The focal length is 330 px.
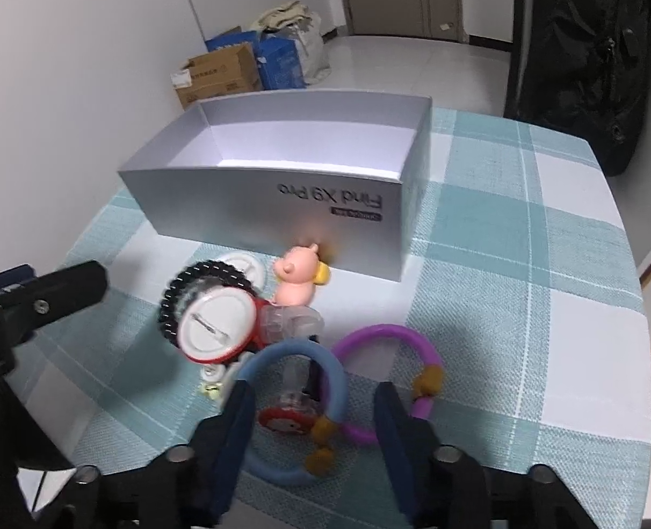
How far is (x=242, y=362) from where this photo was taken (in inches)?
5.27

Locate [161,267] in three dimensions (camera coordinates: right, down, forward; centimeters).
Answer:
(-11.1, 0.0, 20.5)

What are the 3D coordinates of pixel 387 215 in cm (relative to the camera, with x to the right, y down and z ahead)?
(2.6, -2.1, 13.8)

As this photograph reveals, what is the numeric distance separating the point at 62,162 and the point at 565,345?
3.698 ft

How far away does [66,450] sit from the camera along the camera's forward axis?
0.414 ft

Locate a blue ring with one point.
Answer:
[294,415]

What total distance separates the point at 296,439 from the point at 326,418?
0.077 ft

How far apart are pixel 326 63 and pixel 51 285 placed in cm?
175.6

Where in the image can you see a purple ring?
[388,378]

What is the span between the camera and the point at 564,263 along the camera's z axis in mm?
158

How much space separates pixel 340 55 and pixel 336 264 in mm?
2041

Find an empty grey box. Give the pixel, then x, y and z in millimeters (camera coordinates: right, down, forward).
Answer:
(307, 195), at (-8, -31, 146)

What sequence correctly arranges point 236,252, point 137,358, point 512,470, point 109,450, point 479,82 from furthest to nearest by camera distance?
point 479,82 → point 236,252 → point 137,358 → point 109,450 → point 512,470

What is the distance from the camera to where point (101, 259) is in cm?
22.5

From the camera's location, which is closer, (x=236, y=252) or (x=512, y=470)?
(x=512, y=470)

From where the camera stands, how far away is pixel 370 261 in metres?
0.165

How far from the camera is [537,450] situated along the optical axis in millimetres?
102

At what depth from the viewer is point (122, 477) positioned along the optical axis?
0.060m

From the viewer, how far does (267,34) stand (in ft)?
3.848

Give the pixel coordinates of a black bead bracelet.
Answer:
(197,274)

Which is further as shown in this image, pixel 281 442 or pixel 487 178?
pixel 487 178
